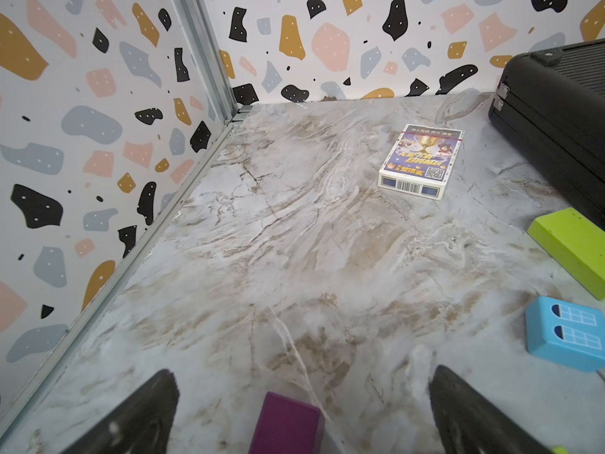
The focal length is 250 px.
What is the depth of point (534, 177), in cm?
23.5
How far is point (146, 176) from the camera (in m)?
0.342
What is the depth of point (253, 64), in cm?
41.9
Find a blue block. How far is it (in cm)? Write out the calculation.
Pixel: (568, 338)
Opposite edges: (563, 364), (578, 304)
Size in pixels = √((578 − 563)² + (364 − 304)²) = 62 px
True size ≈ 3.3 cm
Depth = focal length × true size ÷ size in pixels = 250 × 3.3 ÷ 62 = 13.3 cm
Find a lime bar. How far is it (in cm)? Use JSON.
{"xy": [603, 256], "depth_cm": 16.5}
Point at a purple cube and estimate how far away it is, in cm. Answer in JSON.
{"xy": [290, 423], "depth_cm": 12.3}
